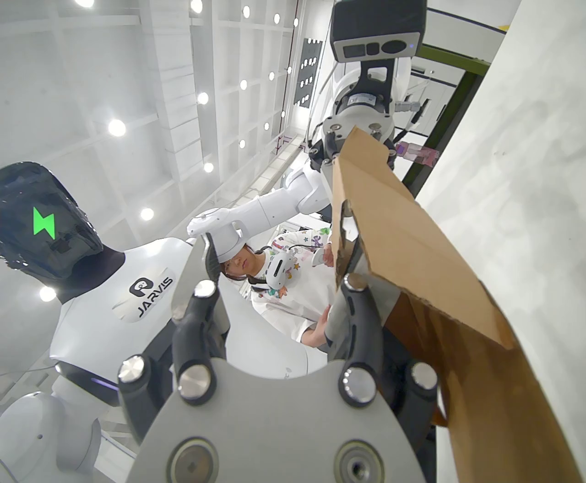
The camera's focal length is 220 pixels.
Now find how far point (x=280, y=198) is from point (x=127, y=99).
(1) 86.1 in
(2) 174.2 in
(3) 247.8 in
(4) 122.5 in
(2) 174.2 in

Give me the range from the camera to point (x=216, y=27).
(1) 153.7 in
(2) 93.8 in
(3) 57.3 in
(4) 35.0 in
(1) 153.7 in

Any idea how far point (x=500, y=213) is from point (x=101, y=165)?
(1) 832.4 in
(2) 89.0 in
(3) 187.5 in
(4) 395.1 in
(3) 187.5 in

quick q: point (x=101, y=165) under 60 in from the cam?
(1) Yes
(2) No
(2) No

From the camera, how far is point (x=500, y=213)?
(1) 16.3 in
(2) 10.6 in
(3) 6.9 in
(2) 10.6 in

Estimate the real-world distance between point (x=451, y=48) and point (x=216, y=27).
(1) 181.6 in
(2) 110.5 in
(1) 181.6 in

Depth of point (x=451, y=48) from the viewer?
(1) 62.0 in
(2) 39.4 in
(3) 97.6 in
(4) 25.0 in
(2) 39.4 in

